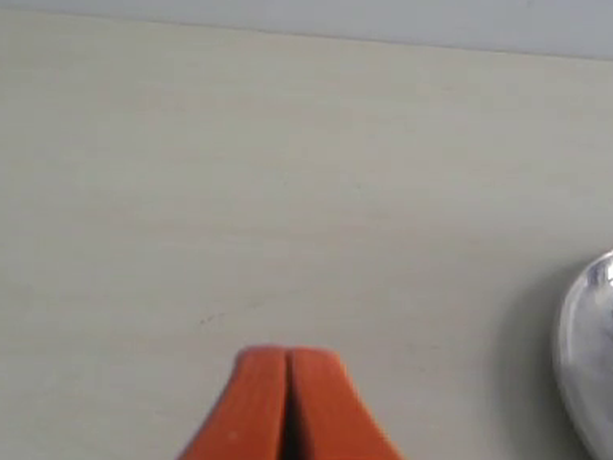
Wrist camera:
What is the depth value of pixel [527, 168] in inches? 20.7 inches
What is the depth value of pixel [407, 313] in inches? 15.7 inches
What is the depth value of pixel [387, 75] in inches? 24.3 inches
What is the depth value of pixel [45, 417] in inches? 12.7 inches
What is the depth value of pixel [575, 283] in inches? 16.1 inches
